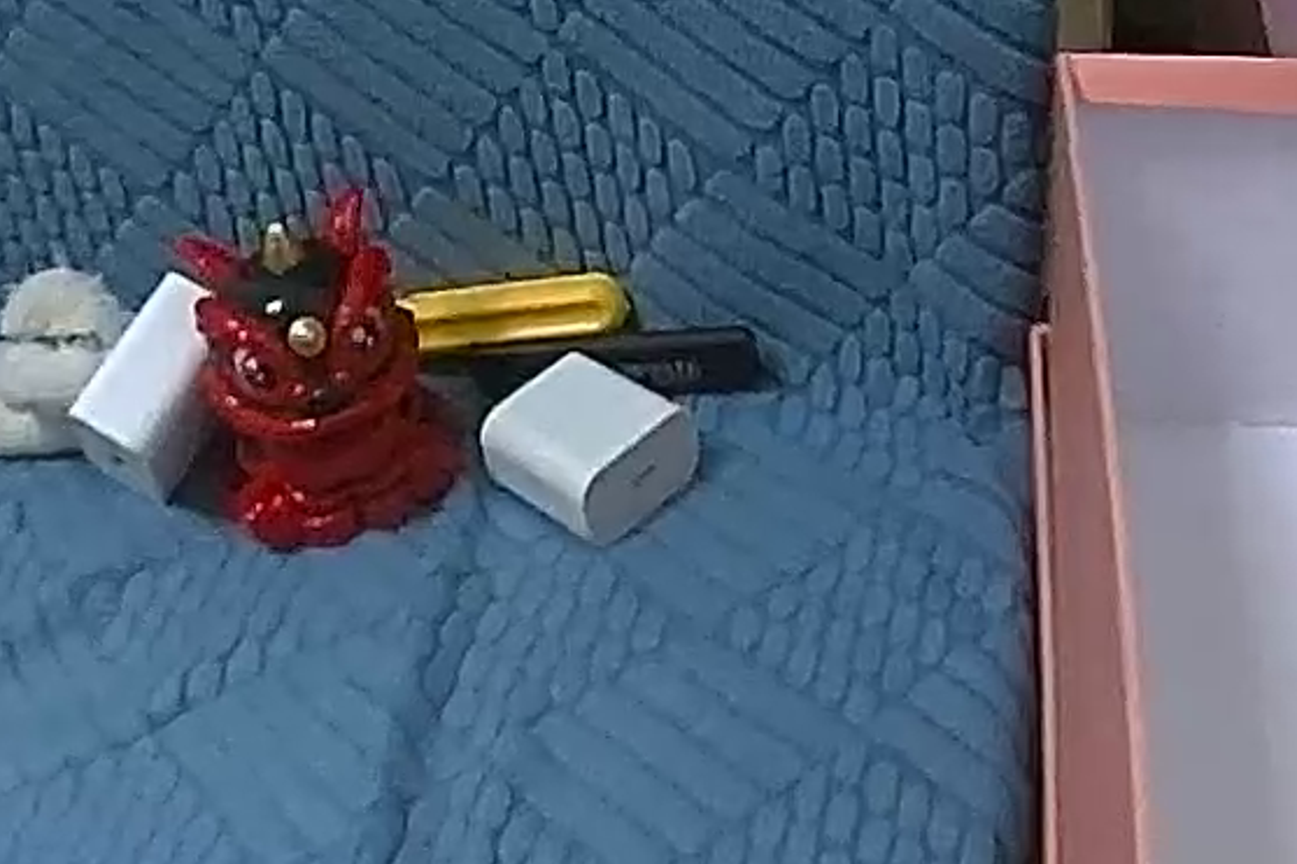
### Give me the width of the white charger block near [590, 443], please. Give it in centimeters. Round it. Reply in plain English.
The real-world width of the white charger block near [590, 443] is close to 5 cm.

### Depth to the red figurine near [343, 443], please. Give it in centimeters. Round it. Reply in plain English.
The estimated depth of the red figurine near [343, 443] from the camera is 46 cm.

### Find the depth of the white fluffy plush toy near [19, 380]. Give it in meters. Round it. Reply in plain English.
The white fluffy plush toy near [19, 380] appears at a camera distance of 0.48 m.

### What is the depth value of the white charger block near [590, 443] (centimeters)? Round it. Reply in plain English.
From the viewpoint of this photo, the white charger block near [590, 443] is 45 cm away.

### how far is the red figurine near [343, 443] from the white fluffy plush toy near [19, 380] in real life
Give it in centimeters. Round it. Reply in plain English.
The white fluffy plush toy near [19, 380] and the red figurine near [343, 443] sit about 11 cm from each other.

